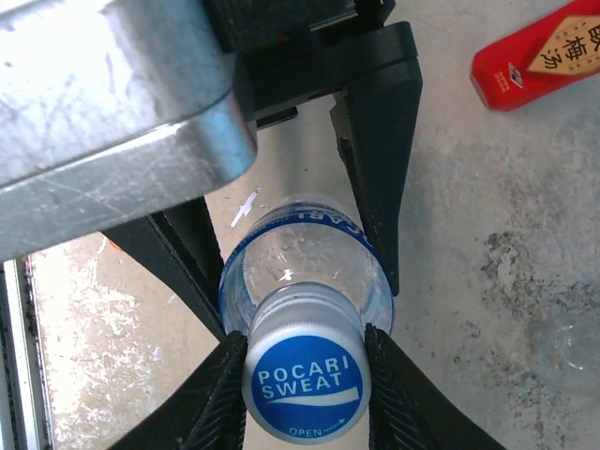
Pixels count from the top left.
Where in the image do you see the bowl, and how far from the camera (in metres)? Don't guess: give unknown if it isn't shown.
unknown
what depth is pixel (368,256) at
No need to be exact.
0.12 m.
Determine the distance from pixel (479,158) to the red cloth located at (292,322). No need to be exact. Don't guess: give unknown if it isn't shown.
unknown
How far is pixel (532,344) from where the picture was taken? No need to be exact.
0.37 m.
